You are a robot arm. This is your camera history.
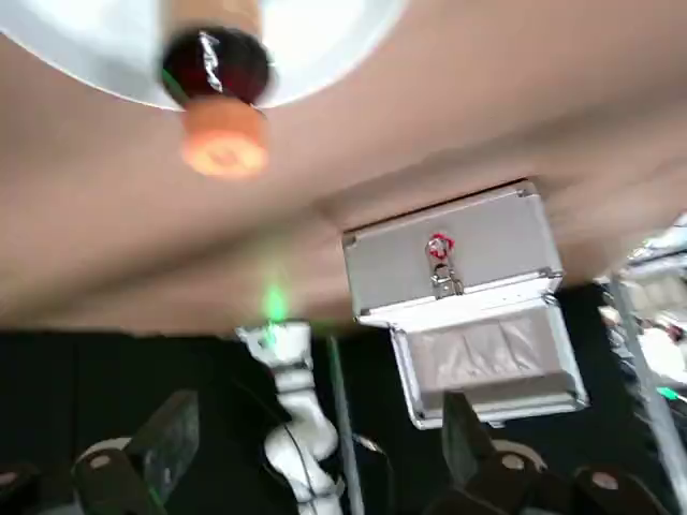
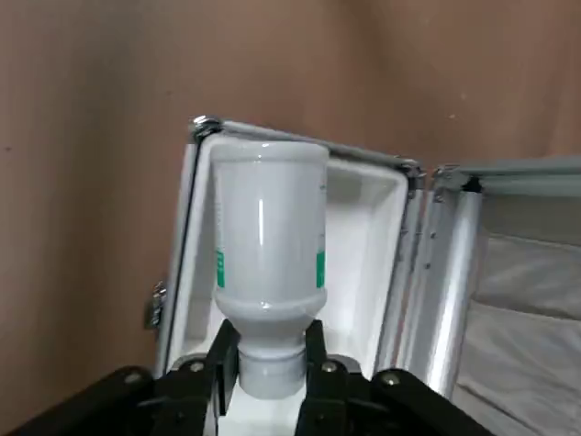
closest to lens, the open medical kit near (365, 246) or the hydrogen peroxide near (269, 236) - the hydrogen peroxide
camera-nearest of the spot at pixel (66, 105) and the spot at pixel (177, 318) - the spot at pixel (177, 318)
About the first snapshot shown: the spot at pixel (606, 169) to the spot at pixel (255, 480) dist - 43.0 in
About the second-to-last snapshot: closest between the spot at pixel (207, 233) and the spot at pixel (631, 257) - the spot at pixel (207, 233)
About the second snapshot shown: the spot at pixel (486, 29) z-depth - 15.0 in
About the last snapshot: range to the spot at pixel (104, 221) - 12.4 in
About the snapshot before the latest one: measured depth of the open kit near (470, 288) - 18.9 in
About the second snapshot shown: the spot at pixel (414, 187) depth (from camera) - 9.8 in
